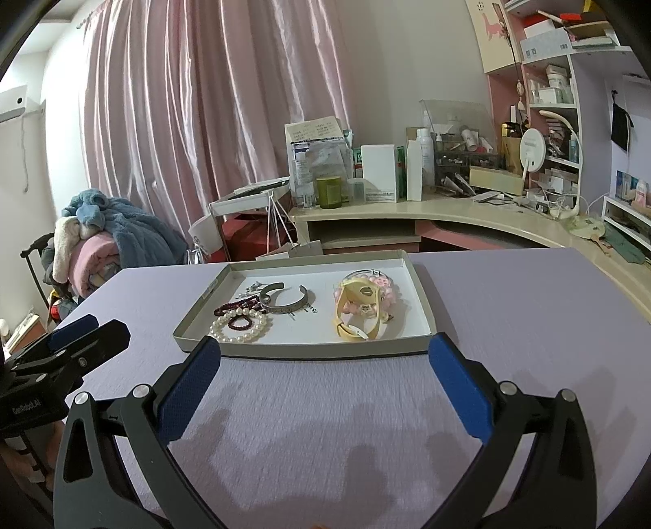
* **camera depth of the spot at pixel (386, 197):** 76.8 centimeters
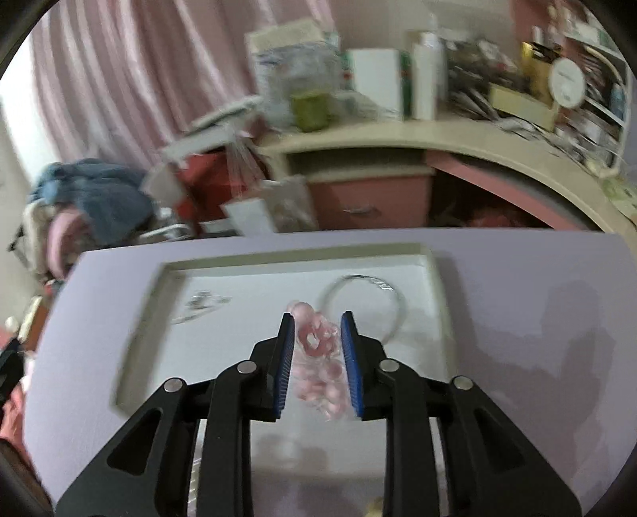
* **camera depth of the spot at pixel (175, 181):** 52.3 centimeters
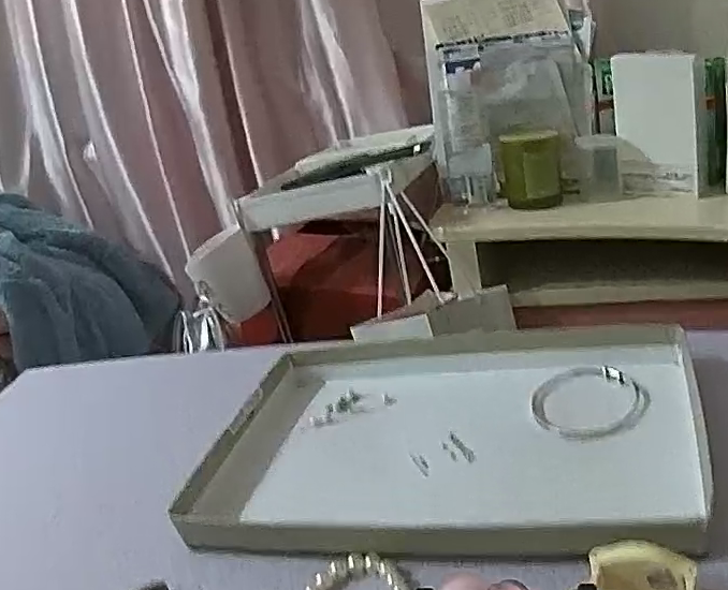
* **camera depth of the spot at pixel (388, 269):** 83.1 centimeters
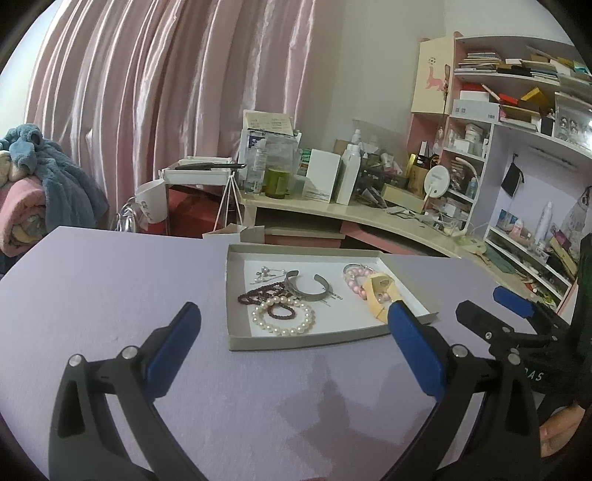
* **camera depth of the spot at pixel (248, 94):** 86.8 centimeters
